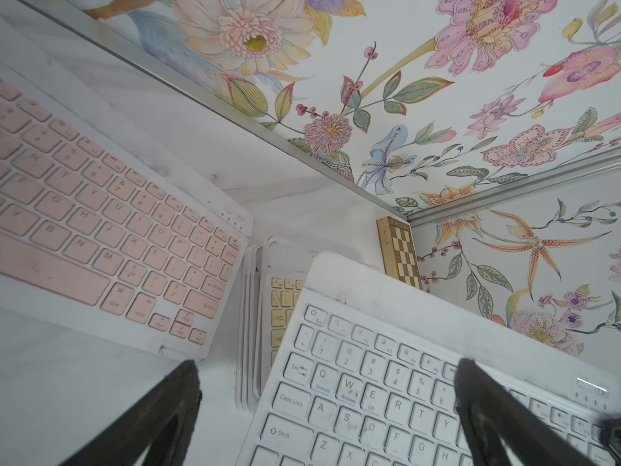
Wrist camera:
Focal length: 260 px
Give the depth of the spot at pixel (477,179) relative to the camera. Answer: 24.1 in from the camera.
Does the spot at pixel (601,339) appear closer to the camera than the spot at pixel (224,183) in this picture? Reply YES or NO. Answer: NO
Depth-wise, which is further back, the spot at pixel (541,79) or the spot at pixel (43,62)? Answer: Probably the spot at pixel (541,79).
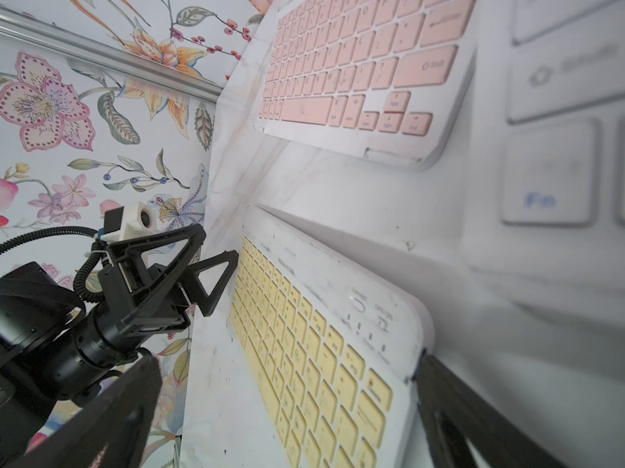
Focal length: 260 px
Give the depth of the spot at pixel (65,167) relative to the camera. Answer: 18.0 in from the camera.
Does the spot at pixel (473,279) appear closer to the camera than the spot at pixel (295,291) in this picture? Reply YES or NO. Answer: YES
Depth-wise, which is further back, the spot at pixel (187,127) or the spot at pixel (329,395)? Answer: Probably the spot at pixel (187,127).
